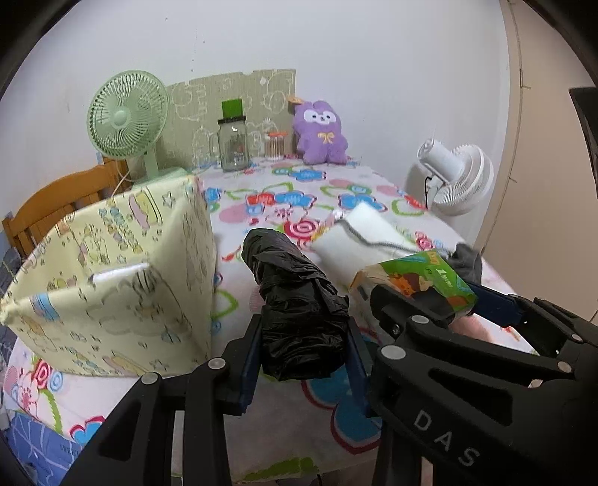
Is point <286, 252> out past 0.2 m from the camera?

No

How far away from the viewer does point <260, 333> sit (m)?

0.103 m

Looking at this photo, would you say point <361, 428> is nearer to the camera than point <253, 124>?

Yes

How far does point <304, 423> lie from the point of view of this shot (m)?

0.121 m

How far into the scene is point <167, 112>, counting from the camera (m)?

0.366 m

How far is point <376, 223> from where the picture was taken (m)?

0.192 m

